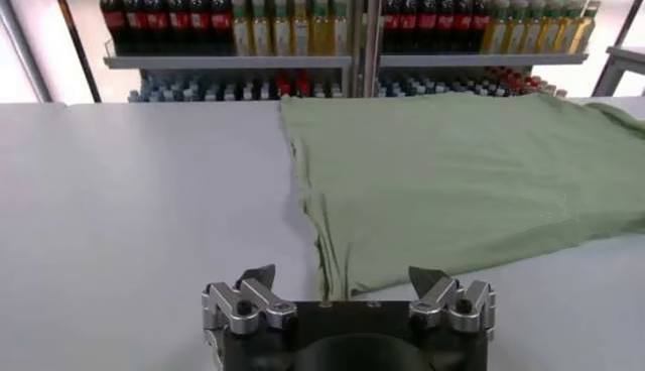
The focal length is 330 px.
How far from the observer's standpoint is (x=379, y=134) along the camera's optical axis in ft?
1.645

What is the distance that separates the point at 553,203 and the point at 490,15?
1.192 metres

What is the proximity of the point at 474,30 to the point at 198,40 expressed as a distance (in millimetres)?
1040

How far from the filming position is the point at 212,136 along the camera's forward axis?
1.579ft

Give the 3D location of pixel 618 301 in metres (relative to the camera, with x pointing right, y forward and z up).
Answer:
(0.231, 0.258, -0.087)

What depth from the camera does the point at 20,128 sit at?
489mm

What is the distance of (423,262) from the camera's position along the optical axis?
282mm

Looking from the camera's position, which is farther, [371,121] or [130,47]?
[130,47]

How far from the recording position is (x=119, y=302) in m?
0.248

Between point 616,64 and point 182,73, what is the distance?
1.704 m

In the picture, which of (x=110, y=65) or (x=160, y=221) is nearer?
(x=160, y=221)

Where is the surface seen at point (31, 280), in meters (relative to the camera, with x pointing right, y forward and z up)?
(-0.232, 0.262, -0.071)

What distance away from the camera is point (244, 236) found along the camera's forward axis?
0.311m

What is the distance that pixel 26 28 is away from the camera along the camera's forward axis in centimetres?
163.4

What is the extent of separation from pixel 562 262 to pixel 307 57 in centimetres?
111.5

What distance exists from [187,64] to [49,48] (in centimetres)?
107.4

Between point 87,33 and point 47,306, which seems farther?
point 87,33

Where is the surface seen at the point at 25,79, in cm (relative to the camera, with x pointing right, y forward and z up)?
(-157.5, 174.9, 59.1)

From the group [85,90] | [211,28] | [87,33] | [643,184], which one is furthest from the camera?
[85,90]

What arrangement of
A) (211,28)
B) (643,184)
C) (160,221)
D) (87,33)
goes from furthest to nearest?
(87,33) → (211,28) → (643,184) → (160,221)

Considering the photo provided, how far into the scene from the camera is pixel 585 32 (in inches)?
51.57

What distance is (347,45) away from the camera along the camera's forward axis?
123.5 centimetres
